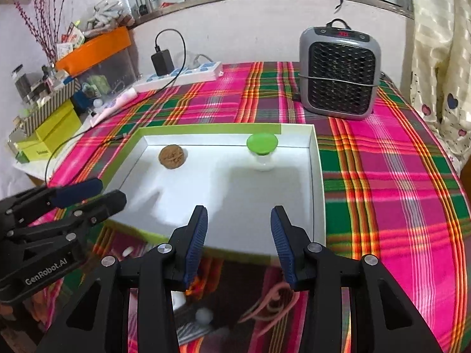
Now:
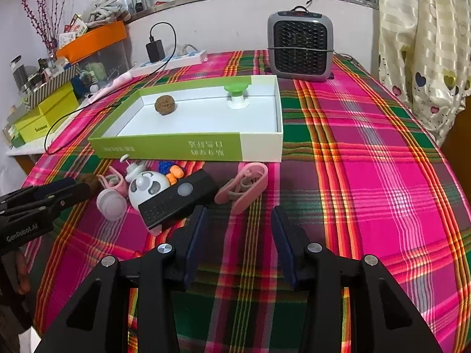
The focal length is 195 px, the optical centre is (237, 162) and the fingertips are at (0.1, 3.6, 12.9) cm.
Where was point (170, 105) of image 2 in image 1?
[178, 158]
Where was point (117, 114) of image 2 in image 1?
[118, 162]
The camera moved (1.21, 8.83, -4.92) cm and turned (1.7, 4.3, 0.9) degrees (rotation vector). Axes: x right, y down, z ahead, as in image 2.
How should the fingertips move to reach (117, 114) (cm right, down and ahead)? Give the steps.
Match in image 1: (118, 162)
Lens distortion: too large to triangulate
Depth ~ 25.2 cm
Right of the camera ~ -18.4 cm
Down from the camera ~ -7.3 cm
Offset = (right, down, depth) - fingertips = (-18.4, -7.3, 25.2) - (0.1, 3.6, 12.9) = (-18.5, -10.9, 12.3) cm
Is that point where the fingertips would close? no
